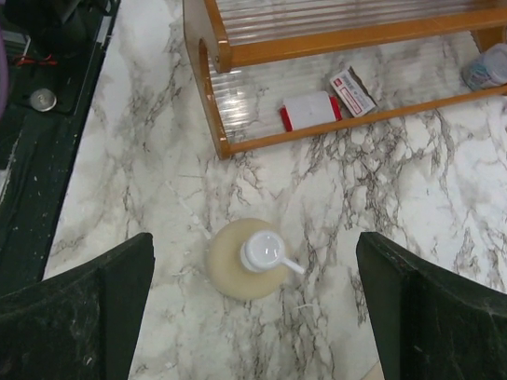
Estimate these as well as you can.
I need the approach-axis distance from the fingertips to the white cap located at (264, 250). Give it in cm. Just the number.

5.9

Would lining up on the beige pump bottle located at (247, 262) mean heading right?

No.

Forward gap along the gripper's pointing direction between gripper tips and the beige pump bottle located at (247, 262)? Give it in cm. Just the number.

5.7

